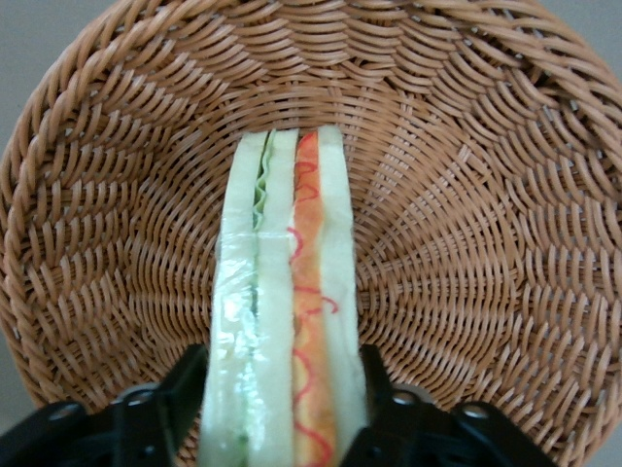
1. distance gripper fingertips→the basket seen at (476, 111)? (in mm)
139 mm
